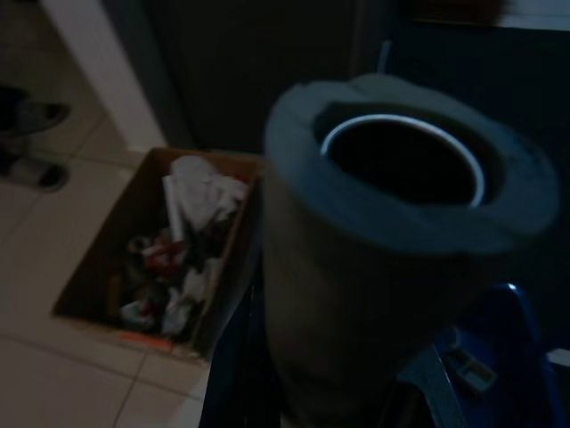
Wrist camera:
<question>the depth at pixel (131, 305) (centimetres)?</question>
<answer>Approximately 83.9 cm</answer>
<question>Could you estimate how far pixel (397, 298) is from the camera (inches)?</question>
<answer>Approximately 1.8 in</answer>
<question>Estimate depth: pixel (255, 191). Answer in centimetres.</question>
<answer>Approximately 92.3 cm</answer>
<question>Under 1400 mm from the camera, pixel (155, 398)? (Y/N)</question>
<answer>Y</answer>
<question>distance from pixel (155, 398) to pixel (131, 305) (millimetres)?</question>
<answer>Approximately 210 mm</answer>
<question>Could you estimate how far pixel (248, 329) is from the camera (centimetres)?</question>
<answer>Approximately 6.9 cm</answer>
